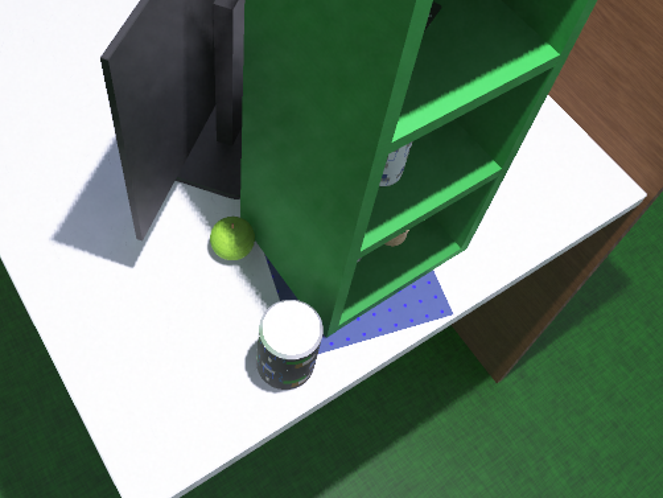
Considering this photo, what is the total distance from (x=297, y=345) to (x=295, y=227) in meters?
0.14

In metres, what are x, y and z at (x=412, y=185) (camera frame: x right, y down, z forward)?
(0.094, -0.073, 0.873)

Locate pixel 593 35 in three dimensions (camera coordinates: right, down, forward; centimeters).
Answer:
(39.7, -32.3, 111.5)

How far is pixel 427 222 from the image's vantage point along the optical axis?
42.68 inches

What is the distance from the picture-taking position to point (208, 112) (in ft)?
3.39

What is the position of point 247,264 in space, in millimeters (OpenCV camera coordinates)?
(-114, 21, 1039)

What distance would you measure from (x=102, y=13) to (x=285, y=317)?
669 millimetres

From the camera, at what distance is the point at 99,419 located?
91.8 centimetres

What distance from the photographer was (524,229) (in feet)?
3.67

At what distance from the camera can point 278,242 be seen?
3.213 feet

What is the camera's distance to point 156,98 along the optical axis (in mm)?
815

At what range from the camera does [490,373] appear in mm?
1903

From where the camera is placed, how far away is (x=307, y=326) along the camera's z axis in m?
0.88

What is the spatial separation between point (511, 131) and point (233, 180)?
0.42m

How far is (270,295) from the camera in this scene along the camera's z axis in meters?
1.02
